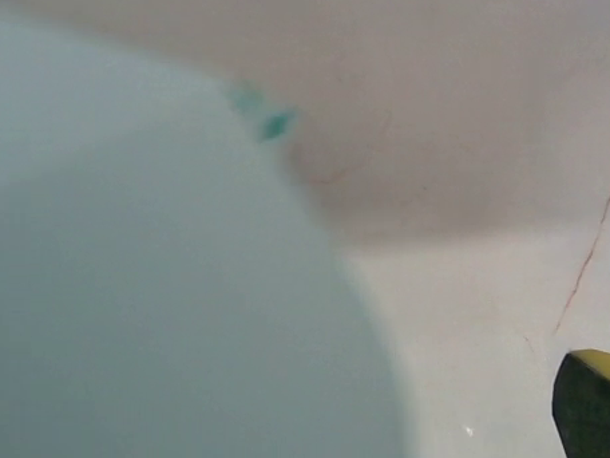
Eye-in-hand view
Input: Could you estimate how far the box at column 103, row 293 is from the fingertips of the gripper? Roughly is fine.
Output: 3 inches
